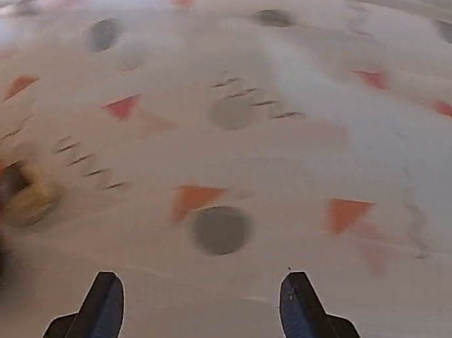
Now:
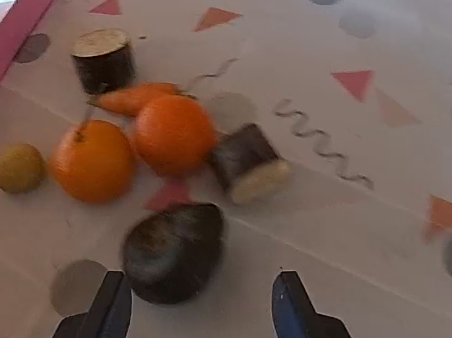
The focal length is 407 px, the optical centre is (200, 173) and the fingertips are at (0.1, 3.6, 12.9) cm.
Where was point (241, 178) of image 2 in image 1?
[9, 204]
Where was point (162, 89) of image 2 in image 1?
out of view
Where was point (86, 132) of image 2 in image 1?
out of view
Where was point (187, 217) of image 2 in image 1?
out of view
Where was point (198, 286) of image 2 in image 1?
out of view
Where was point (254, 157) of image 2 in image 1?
[15, 187]
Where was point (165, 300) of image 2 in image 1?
out of view
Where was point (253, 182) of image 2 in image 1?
[23, 205]
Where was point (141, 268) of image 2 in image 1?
out of view
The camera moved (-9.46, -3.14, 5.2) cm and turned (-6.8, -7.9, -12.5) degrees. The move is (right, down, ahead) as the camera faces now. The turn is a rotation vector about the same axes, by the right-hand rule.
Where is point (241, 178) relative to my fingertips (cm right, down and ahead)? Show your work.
In image 1: (9, 204)
Lens distortion: too large to triangulate
Estimated depth ~ 17.3 cm
Right of the camera = (x - centre x) * depth / focal length = (241 - 200) * 17.3 / 407 = 1.7 cm
Down from the camera = (y - centre y) * depth / focal length = (178 - 173) * 17.3 / 407 = 0.2 cm
Offset = (right, down, depth) - fingertips = (1.7, 0.2, 17.3) - (0.1, 3.6, 12.9) = (1.6, -3.4, 4.4) cm
Between the fingers? no
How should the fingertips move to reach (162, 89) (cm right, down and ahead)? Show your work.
In image 1: out of view, so can't triangulate
Estimated depth ~ 21.4 cm
Right of the camera = (x - centre x) * depth / focal length = (162 - 200) * 21.4 / 407 = -2.0 cm
Down from the camera = (y - centre y) * depth / focal length = (89 - 173) * 21.4 / 407 = -4.4 cm
Offset = (right, down, depth) - fingertips = (-2.0, -4.4, 21.4) - (0.1, 3.6, 12.9) = (-2.1, -8.0, 8.5) cm
Between the fingers? no
